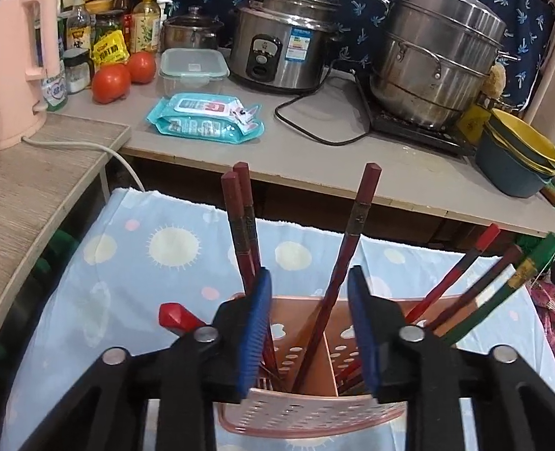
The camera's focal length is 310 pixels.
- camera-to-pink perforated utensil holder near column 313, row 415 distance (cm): 17.6
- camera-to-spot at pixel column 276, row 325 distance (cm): 20.1
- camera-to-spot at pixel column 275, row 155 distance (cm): 50.9
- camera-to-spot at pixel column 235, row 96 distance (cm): 64.8
